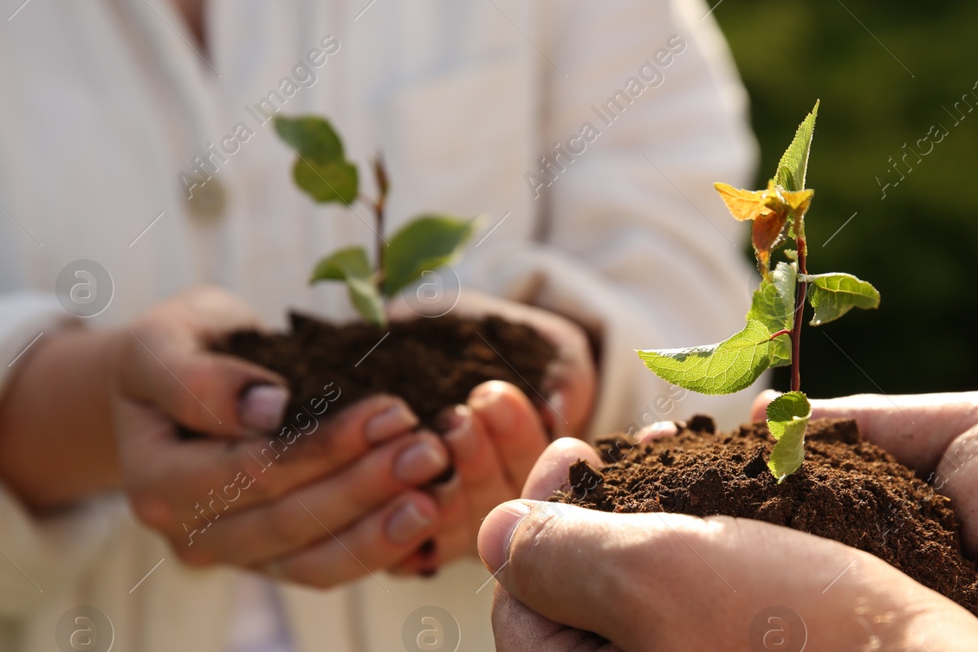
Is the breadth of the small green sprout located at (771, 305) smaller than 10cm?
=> yes
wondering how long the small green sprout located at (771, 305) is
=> ~8.8cm
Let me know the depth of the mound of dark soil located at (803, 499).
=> ~29.2cm
